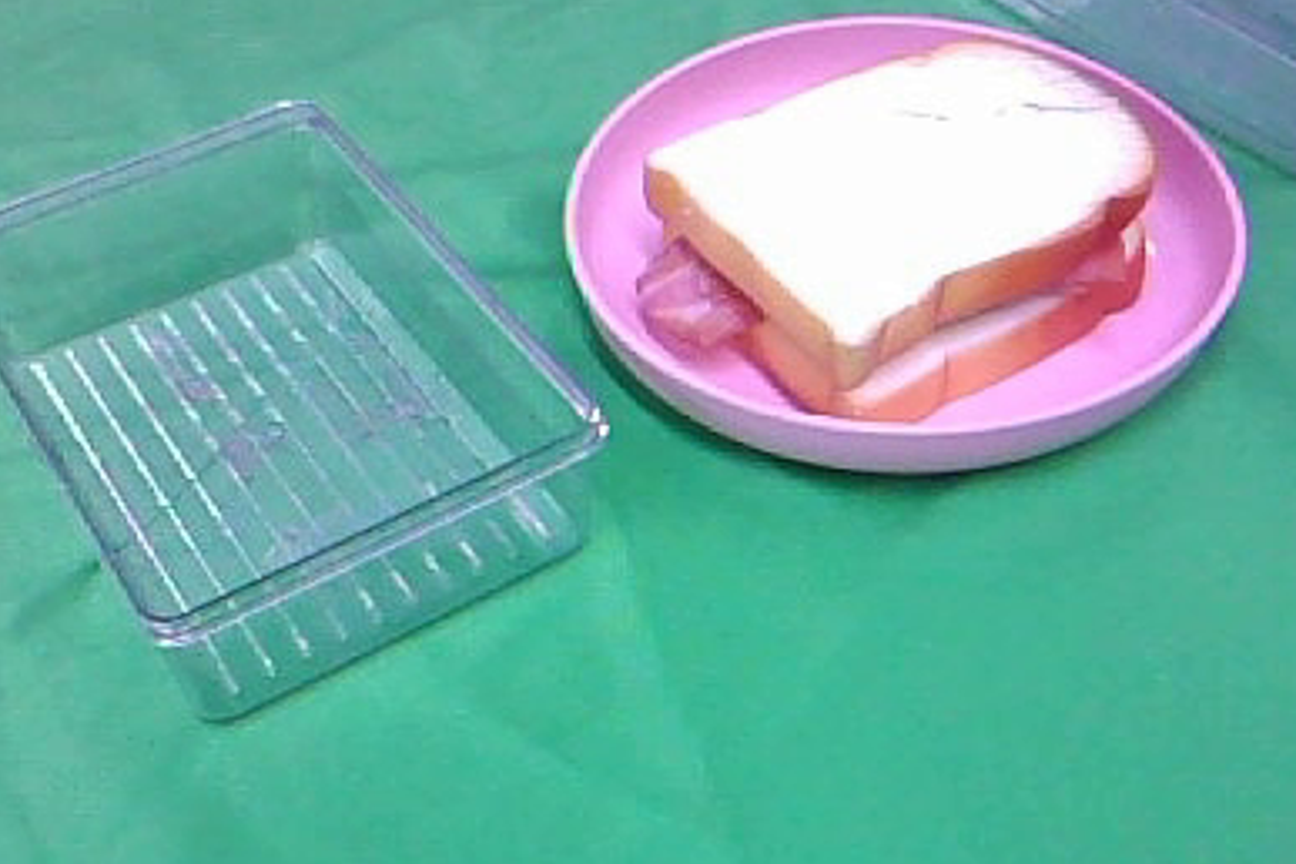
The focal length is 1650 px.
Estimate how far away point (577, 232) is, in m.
0.53
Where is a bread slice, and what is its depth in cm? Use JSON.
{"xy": [905, 195], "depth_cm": 49.4}
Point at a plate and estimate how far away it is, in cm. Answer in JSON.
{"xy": [1100, 380], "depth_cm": 50.4}
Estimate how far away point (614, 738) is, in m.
0.43
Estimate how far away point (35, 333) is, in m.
0.55
